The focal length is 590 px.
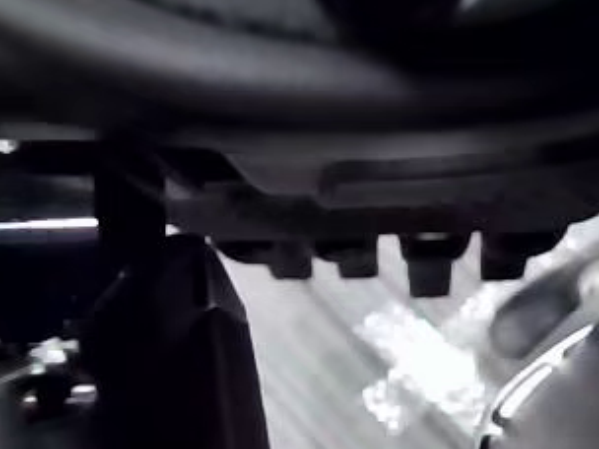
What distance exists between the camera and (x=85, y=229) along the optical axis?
51mm

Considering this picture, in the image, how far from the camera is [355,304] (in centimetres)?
63.9

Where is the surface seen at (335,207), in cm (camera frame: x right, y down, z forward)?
(0.4, -0.2, 6.5)

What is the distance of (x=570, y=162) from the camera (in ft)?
0.173

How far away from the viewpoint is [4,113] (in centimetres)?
5.0

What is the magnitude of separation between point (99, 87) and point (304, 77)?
0.049ft

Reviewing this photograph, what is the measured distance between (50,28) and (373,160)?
2.6 cm

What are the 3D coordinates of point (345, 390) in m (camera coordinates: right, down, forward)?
(0.052, 0.188, 0.651)

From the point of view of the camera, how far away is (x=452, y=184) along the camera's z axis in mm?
56

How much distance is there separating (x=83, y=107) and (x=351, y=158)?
0.071 feet

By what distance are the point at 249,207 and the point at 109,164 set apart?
0.015 meters

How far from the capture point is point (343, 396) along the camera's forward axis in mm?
652

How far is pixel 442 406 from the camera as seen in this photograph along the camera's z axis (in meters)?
0.623

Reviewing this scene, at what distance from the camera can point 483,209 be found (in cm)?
6.4

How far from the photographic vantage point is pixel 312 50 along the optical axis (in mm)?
45

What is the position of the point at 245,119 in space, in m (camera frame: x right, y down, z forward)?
(-0.004, -0.008, 0.048)

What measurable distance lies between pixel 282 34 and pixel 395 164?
1.5 centimetres
